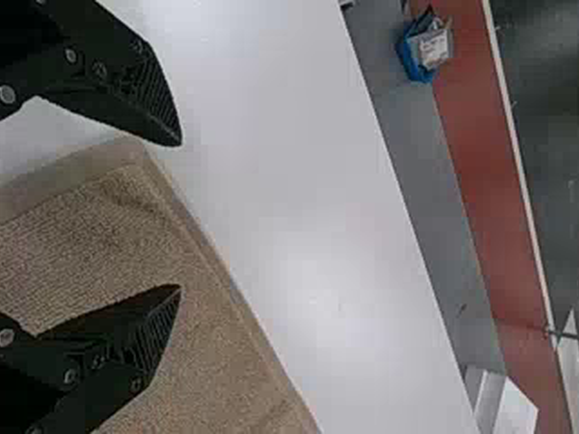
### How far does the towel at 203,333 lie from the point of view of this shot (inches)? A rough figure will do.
10 in

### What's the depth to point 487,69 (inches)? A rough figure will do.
92 in

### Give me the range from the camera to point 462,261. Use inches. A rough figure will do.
82 in

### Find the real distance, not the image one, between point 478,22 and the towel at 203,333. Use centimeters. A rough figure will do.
264 cm

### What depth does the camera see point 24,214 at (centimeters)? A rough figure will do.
20 cm

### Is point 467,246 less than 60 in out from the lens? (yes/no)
No

